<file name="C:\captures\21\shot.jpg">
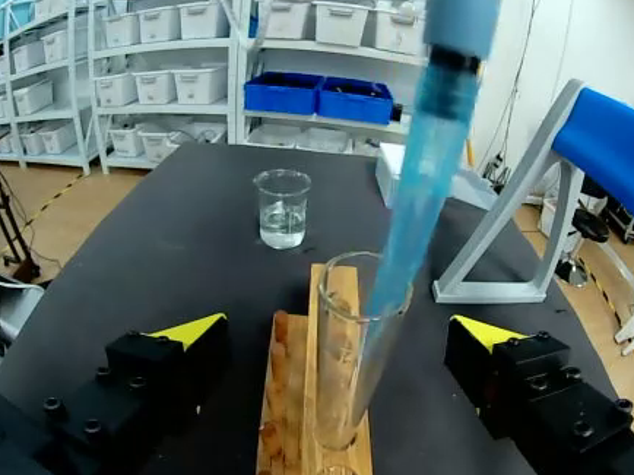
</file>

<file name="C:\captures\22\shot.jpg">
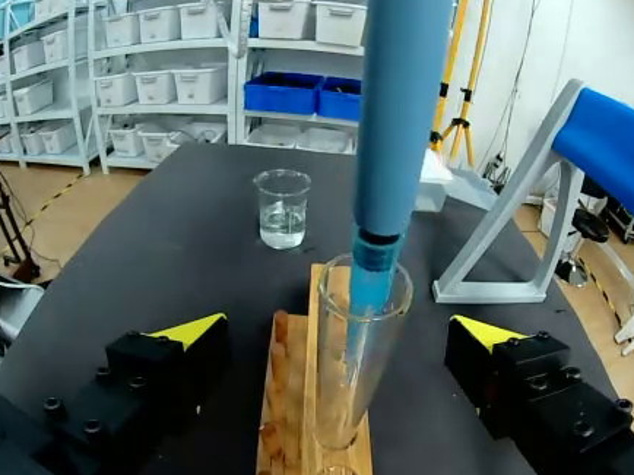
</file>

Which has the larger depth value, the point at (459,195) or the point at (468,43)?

Of the point at (459,195) and the point at (468,43), the more remote from the camera is the point at (468,43).

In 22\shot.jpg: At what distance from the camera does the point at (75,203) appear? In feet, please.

Seen from the camera, the point at (75,203) lies at a depth of 5.5ft.

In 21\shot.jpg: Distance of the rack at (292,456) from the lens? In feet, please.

The rack at (292,456) is at a depth of 0.6ft.

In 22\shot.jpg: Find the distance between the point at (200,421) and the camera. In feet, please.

The point at (200,421) is at a depth of 0.7ft.

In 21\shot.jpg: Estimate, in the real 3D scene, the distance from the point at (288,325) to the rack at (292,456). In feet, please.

The straight-line distance between the point at (288,325) and the rack at (292,456) is 0.4ft.

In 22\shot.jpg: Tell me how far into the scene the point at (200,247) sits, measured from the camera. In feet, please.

From where the picture was taken, the point at (200,247) is about 1.2ft away.

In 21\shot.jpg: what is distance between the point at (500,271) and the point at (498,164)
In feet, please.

Between the point at (500,271) and the point at (498,164), the distance is 7.5ft.

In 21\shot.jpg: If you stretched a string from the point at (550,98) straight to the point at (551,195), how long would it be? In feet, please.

Taking depth into account, the point at (550,98) and the point at (551,195) are 2.8ft apart.

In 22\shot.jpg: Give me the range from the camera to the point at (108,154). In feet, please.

The image puts the point at (108,154) at a depth of 6.8ft.

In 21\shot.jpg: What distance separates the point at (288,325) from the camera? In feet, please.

The distance between the lens and the point at (288,325) is 0.9ft.

